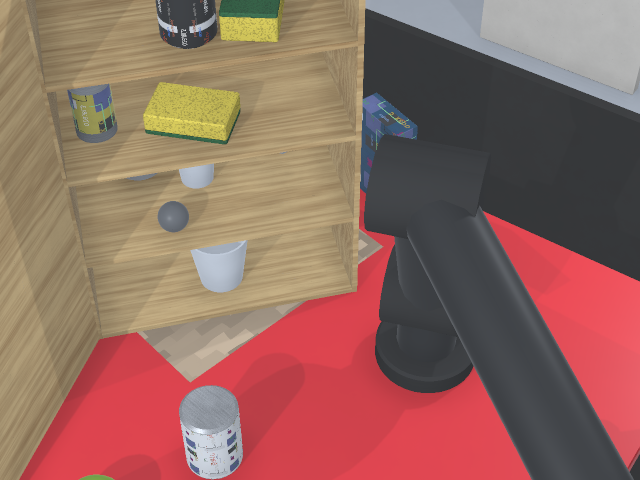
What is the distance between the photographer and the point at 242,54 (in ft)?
4.327

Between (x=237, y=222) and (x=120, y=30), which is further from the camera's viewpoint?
(x=237, y=222)

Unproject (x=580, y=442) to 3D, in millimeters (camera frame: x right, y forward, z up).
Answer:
(236, 1013, -184)

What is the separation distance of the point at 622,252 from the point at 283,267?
0.623 meters

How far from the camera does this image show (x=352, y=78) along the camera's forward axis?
140.2 centimetres

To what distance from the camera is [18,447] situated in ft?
4.651

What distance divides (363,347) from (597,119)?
547mm

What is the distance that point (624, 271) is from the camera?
1.949 meters

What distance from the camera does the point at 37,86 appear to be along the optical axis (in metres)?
1.265

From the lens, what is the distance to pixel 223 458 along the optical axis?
1409mm

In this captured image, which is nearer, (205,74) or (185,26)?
(185,26)

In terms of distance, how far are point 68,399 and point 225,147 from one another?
41.7cm

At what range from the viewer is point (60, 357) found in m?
1.483

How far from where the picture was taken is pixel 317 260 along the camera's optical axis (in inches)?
66.85

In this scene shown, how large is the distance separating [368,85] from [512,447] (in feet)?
2.659

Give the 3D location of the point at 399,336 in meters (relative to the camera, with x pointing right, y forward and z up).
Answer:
(0.109, 1.535, -0.133)

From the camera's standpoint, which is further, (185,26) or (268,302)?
(268,302)
